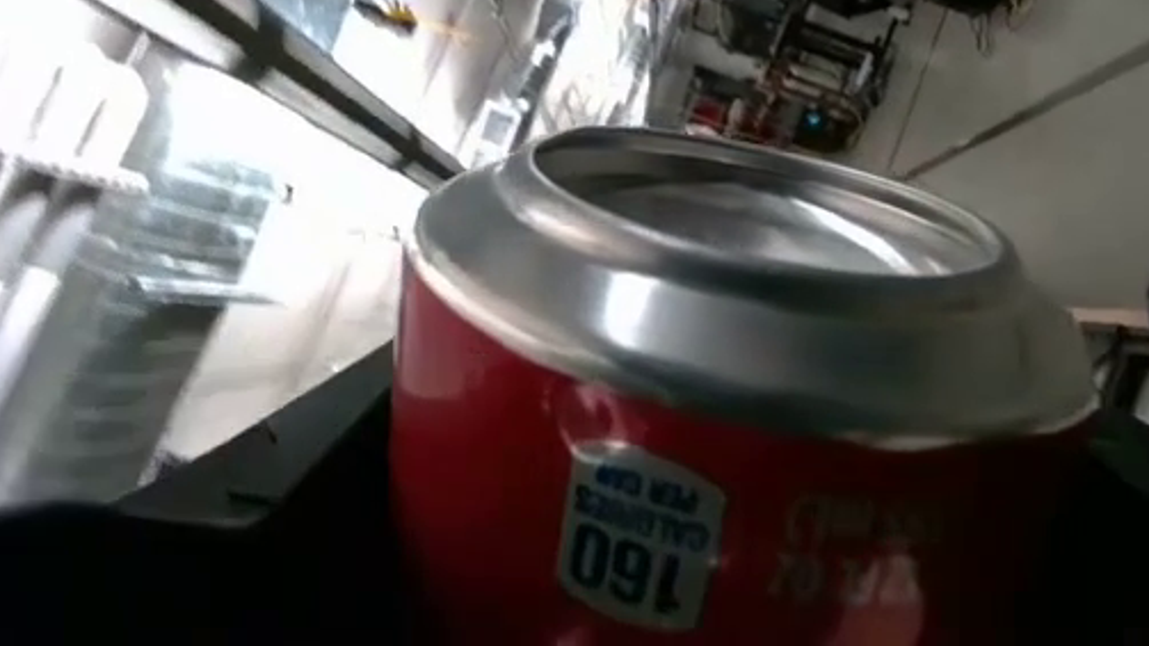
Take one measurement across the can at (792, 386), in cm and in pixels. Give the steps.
Physical span ≈ 6.7 cm
Edges: (394, 386), (1090, 386)
Apparent span = 1090 − 394 = 696 px
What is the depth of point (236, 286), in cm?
234.9
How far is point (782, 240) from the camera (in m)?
0.101
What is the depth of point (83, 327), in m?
1.857
